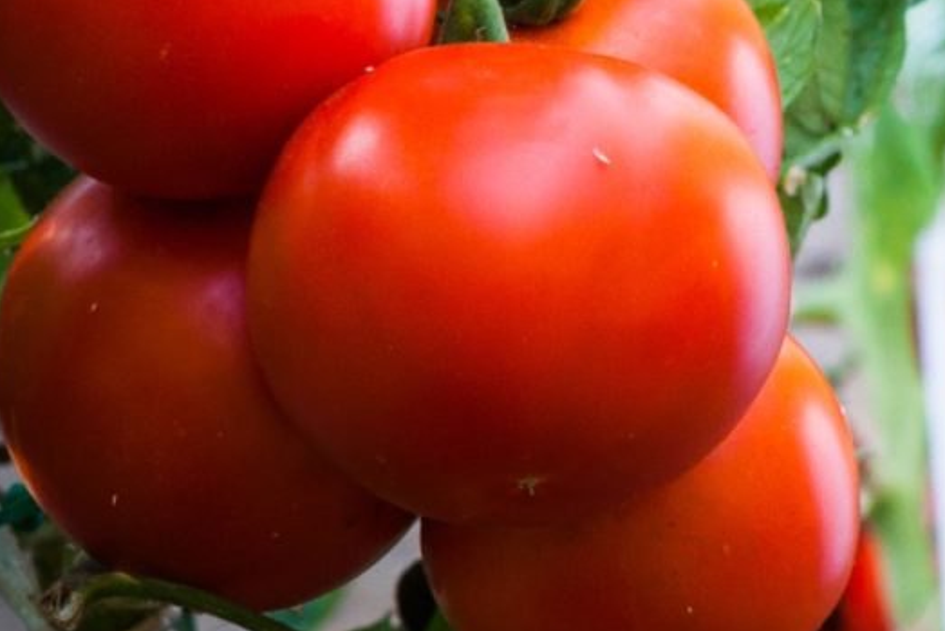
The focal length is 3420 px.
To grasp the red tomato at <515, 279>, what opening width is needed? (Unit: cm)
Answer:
about 7.0 cm
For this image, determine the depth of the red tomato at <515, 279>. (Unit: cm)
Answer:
about 44.3 cm
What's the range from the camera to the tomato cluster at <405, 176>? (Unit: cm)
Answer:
about 44.2 cm
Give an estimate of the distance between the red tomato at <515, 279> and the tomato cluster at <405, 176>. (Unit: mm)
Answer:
about 20 mm
